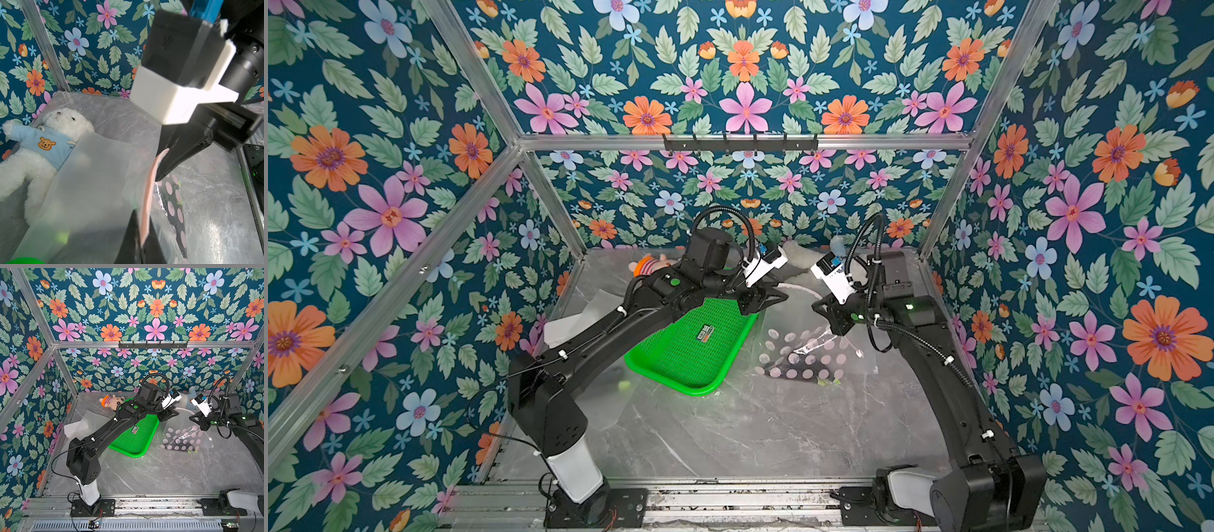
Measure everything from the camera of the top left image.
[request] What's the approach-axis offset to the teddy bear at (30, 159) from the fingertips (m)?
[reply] 0.226
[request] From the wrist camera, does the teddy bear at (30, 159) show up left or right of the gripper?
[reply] left
